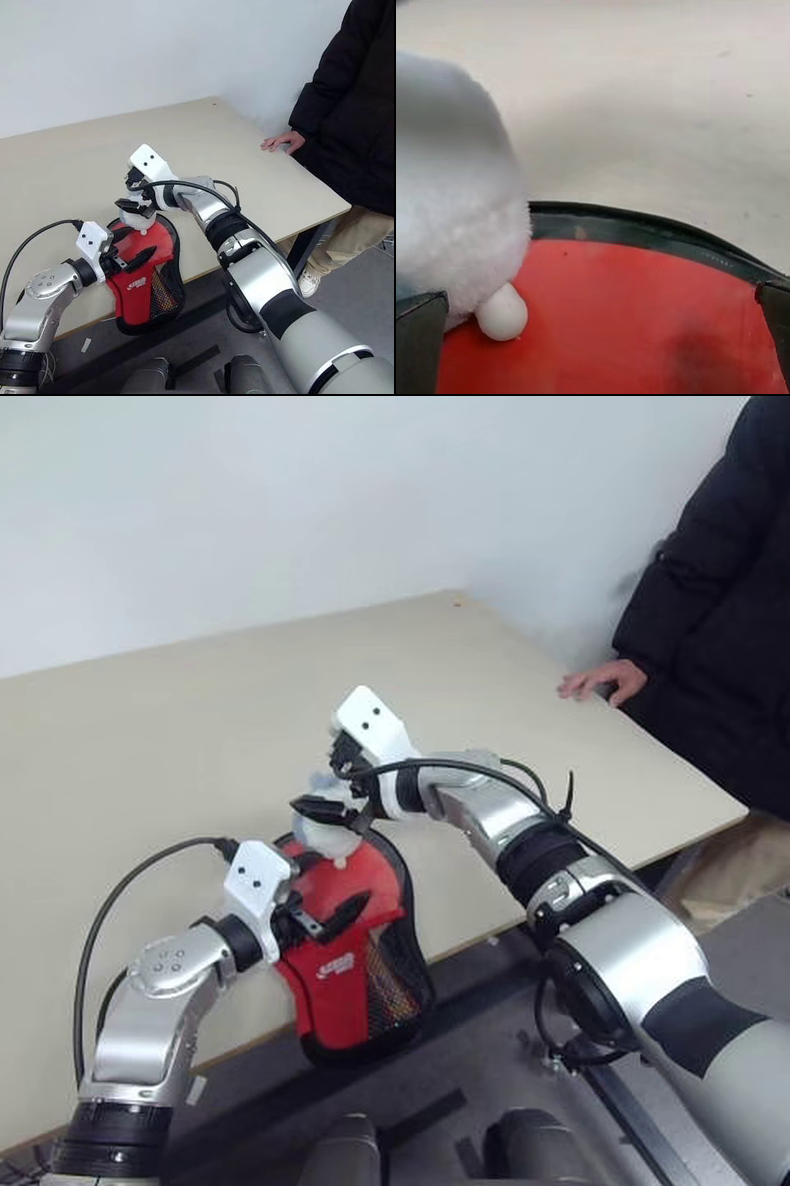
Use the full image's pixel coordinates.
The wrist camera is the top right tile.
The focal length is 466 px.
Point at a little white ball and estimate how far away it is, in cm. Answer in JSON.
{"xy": [502, 313], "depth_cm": 12.7}
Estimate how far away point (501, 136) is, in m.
0.125
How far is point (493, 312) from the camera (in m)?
0.127
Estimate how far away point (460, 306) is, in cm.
12.2
